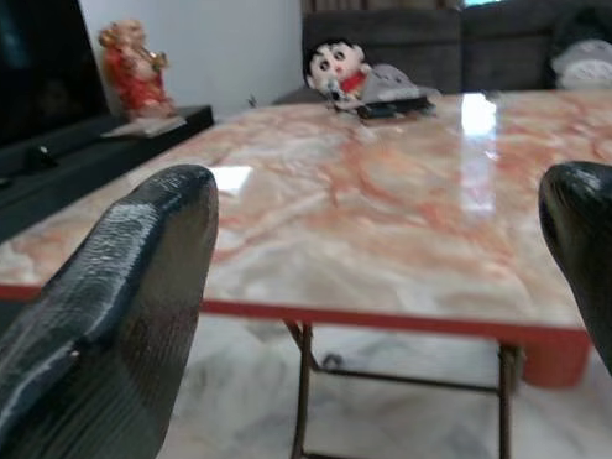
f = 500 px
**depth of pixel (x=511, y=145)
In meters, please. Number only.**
0.750

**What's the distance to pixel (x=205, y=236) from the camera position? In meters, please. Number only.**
0.095

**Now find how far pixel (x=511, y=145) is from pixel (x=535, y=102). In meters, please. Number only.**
0.301

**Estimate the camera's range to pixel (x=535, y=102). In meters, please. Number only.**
0.979

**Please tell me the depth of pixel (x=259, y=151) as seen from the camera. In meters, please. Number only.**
0.883

